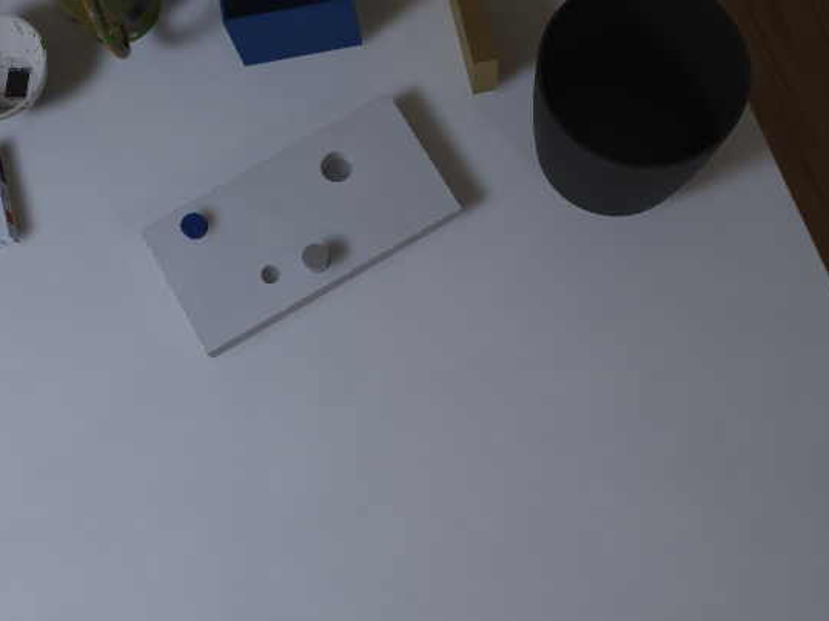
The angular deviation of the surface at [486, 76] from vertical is 0 degrees.
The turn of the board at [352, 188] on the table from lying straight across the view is 31 degrees.
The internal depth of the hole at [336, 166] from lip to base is 0.6 inches.
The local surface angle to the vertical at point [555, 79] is 6 degrees.
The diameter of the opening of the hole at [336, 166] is 1.0 inches.
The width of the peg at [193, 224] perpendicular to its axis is 0.7 inches.
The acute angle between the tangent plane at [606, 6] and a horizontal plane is 88 degrees.
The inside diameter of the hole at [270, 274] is 0.6 inches.
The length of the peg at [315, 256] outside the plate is 0.5 inches.
